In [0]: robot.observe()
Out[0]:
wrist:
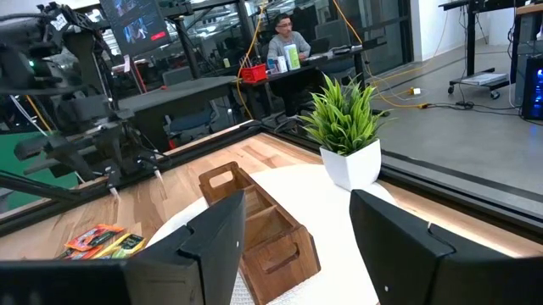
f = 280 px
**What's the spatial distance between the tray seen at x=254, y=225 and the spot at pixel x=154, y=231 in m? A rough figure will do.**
0.23

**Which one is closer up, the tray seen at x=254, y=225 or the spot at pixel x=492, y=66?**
tray seen at x=254, y=225

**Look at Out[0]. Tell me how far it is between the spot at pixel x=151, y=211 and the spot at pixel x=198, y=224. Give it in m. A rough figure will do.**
0.52

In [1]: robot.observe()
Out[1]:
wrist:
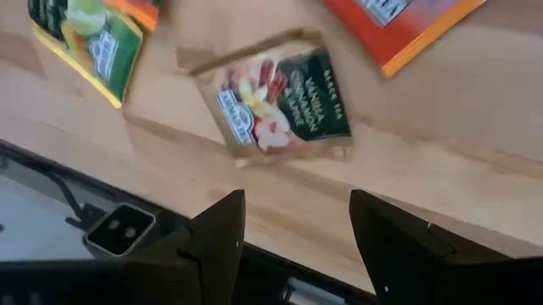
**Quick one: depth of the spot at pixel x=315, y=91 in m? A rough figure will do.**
0.13

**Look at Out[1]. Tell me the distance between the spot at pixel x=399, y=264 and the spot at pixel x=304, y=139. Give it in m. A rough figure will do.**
0.09

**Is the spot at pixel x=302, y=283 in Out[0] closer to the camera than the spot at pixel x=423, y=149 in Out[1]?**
no

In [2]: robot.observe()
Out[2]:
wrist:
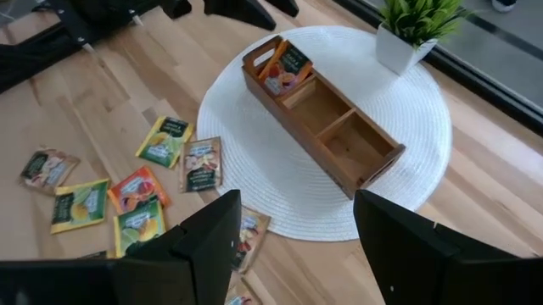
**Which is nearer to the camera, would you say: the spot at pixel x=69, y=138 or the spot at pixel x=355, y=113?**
spot at pixel x=355, y=113

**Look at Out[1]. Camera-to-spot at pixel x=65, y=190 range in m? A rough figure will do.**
0.30

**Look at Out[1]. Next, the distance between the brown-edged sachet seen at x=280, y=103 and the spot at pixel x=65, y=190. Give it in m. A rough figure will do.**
0.29

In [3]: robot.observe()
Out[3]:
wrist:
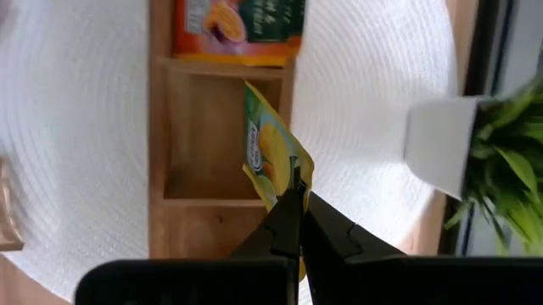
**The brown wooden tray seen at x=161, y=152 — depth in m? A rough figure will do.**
0.15

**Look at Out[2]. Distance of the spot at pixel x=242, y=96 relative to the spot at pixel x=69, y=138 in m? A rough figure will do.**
0.29

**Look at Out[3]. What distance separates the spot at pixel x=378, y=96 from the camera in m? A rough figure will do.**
0.23

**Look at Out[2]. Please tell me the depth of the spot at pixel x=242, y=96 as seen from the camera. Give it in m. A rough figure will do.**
0.44

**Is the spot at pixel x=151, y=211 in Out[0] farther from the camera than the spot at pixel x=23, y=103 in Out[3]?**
yes

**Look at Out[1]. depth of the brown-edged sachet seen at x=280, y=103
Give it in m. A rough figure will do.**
0.14

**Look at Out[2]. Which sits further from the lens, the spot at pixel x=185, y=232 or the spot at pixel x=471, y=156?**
spot at pixel x=471, y=156

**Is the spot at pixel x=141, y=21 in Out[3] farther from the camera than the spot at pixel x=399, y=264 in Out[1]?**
yes

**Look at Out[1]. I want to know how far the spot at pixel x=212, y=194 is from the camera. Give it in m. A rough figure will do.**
0.21

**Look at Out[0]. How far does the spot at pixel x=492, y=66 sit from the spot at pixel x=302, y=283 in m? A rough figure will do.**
4.46

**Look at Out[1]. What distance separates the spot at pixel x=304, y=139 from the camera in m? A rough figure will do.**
0.15

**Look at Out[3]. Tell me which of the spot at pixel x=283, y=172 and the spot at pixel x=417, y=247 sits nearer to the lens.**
spot at pixel x=283, y=172

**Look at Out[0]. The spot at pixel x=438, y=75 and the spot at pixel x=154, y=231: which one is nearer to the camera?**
spot at pixel x=154, y=231

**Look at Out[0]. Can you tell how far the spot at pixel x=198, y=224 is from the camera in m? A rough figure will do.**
0.07

